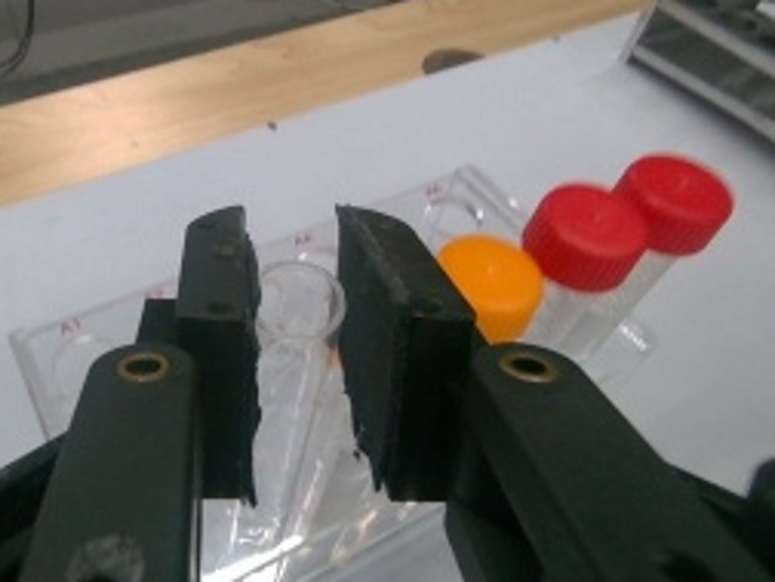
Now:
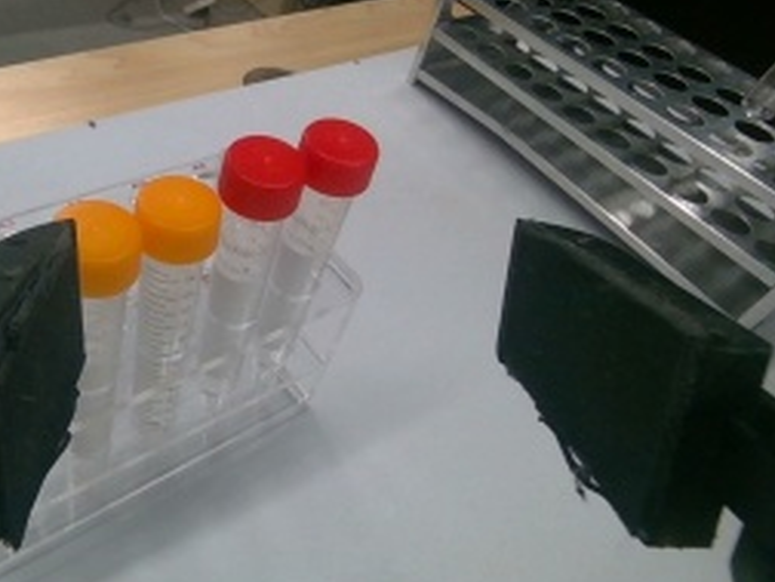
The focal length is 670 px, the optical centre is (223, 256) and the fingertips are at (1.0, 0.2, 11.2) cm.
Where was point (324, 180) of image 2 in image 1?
[664, 238]
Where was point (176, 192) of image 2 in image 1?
[484, 258]
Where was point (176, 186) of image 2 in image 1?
[482, 250]
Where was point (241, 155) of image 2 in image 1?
[562, 211]
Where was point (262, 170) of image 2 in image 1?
[593, 232]
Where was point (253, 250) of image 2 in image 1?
[558, 319]
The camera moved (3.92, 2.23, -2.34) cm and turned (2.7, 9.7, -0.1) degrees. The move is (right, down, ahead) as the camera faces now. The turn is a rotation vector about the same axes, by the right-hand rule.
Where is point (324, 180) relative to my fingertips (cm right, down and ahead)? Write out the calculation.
Match in image 1: (664, 238)
Lens distortion: small
Without the rotation = (664, 238) rotated by (-2.7, -9.7, 0.1) degrees = (516, 270)
Shift in x = 516 − 324 = 192 px
Pixels from centre = 516 − 223 = 293 px
Depth = (focal length × move right − pixels from centre × move ahead) ÷ shift = (670 × 3.92 − 293 × (-2.34)) ÷ 192 = (2626.4 − (-685.62)) ÷ 192 = 3312.02 ÷ 192 = 17.3 cm
Right of the camera = (x − centre x) × depth ÷ focal length = (324 − 223) × 17.3 ÷ 670 = 2.6 cm
Down from the camera = (y − centre y) × depth ÷ focal length = (180 − 256) × 17.3 ÷ 670 = -2.0 cm
Offset = (right, down, depth) − fingertips = (2.6, -2.0, 17.3) − (1.0, 0.2, 11.2) = (1.6, -2.2, 6.1) cm
Would the fingertips close on that exact spot? no
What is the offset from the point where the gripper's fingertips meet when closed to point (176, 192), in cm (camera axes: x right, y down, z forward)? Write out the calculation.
Match in image 1: (484, 258)
Lens distortion: small
Without the rotation = (484, 258) rotated by (-2.7, -9.7, 0.1) degrees = (361, 289)
Shift in x = 361 − 176 = 185 px
Pixels from centre = 361 − 223 = 138 px
Depth = (focal length × move right − pixels from centre × move ahead) ÷ shift = (670 × 3.92 − 138 × (-2.34)) ÷ 185 = (2626.4 − (-322.92)) ÷ 185 = 2949.32 ÷ 185 = 15.9 cm
Right of the camera = (x − centre x) × depth ÷ focal length = (176 − 223) × 15.9 ÷ 670 = -1.1 cm
Down from the camera = (y − centre y) × depth ÷ focal length = (192 − 256) × 15.9 ÷ 670 = -1.5 cm
Offset = (right, down, depth) − fingertips = (-1.1, -1.5, 15.9) − (1.0, 0.2, 11.2) = (-2.1, -1.7, 4.7) cm
Would the fingertips close on that exact spot? no
